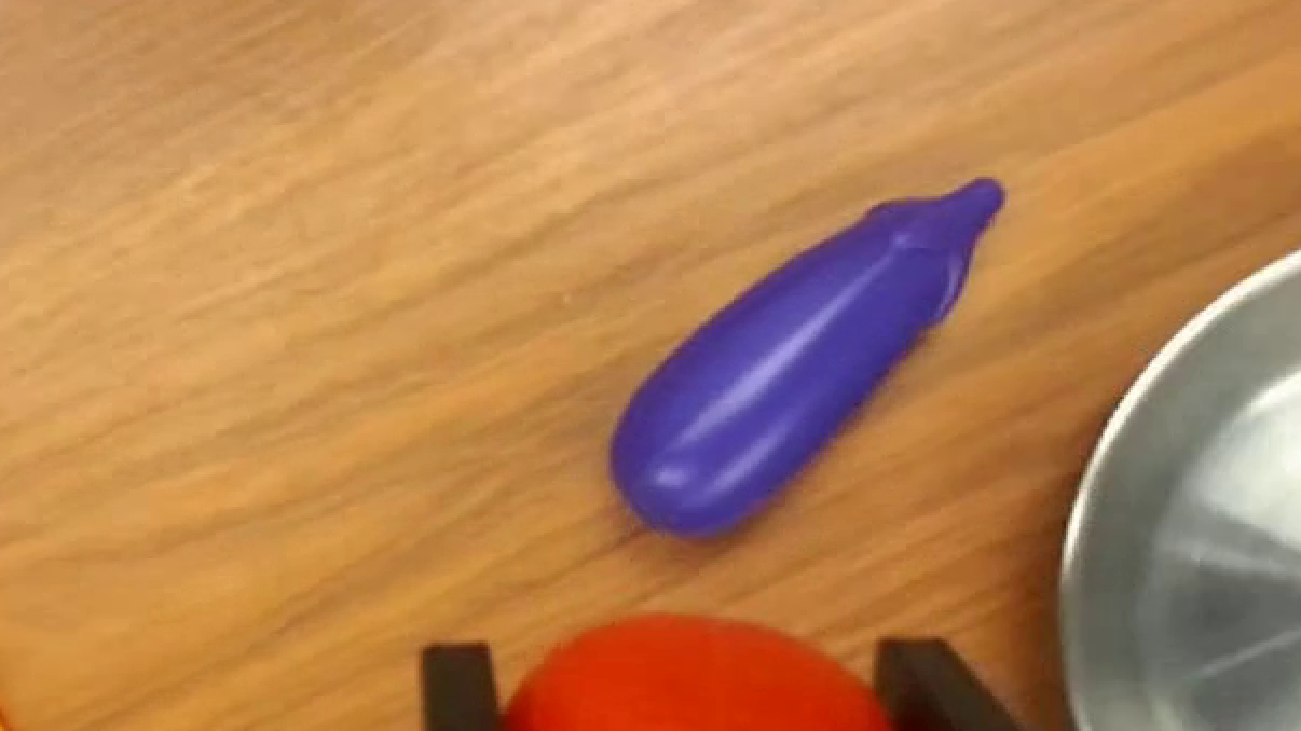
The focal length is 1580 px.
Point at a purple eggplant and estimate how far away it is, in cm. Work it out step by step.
Location: (762, 384)
Edge pixels: (636, 513), (962, 186)
Size in pixels = sqrt((962 - 636)**2 + (513 - 186)**2) = 462 px
Real size ~ 8.8 cm
Distance = focal length * real size / size in pixels = 1580 * 8.8 / 462 = 30.1 cm
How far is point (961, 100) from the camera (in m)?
0.305
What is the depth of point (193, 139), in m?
0.314
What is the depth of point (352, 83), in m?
0.311
